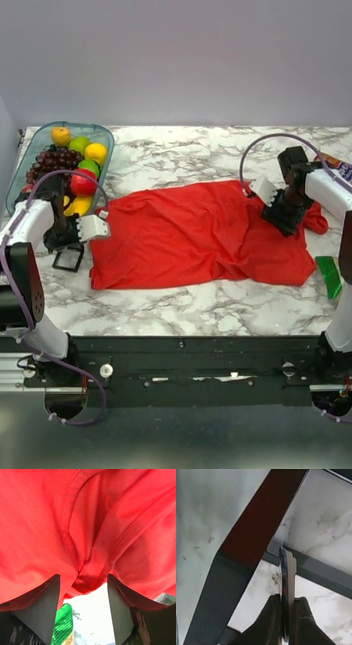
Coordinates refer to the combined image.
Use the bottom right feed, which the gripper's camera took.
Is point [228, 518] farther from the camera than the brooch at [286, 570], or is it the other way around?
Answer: Point [228, 518] is the farther one.
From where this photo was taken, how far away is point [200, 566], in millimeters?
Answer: Maybe 209 mm.
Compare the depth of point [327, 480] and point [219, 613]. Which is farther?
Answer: Point [327, 480] is more distant.
